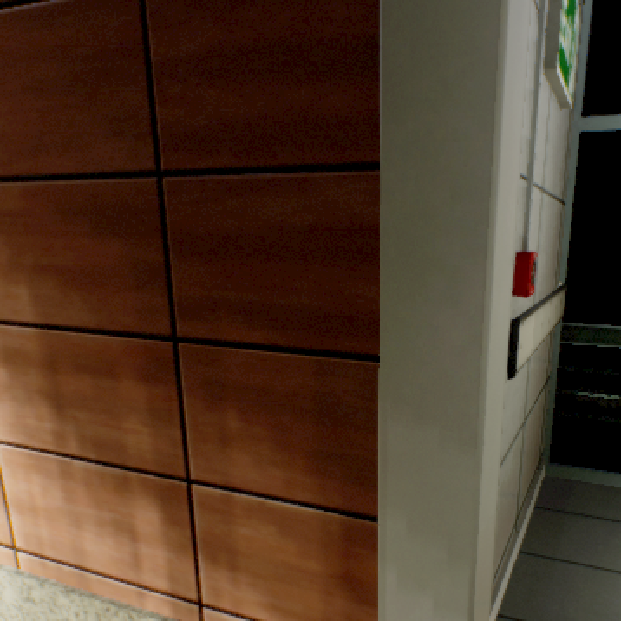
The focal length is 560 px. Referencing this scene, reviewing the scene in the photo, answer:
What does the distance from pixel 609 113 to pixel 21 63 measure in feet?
8.56

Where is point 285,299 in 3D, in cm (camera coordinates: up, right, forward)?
(2, -6, 167)

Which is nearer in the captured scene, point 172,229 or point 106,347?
point 172,229

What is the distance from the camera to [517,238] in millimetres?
1793

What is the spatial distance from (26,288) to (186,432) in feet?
2.65

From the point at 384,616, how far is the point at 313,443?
59 centimetres

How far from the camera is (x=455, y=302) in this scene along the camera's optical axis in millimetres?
1383

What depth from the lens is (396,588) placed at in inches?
61.4

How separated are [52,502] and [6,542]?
430 mm

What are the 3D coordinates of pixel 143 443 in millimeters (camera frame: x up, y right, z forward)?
(-486, -585, 2046)

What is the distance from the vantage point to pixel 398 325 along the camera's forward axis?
1.47 m

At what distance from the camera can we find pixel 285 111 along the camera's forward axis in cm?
160

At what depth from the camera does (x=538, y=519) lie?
266cm

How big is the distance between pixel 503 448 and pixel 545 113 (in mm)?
1256

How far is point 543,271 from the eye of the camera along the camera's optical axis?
2453 mm

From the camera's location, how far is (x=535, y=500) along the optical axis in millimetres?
2850

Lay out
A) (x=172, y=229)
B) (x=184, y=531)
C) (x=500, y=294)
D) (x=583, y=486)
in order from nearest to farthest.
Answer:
(x=500, y=294), (x=172, y=229), (x=184, y=531), (x=583, y=486)

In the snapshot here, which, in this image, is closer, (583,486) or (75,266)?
(75,266)

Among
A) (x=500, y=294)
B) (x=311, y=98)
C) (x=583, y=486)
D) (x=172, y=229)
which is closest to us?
(x=500, y=294)

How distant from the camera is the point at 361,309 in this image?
1.55 m

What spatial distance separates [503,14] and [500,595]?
76.5 inches

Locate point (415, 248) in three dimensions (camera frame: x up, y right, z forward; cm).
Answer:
(15, 27, 142)

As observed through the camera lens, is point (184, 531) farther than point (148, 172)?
Yes
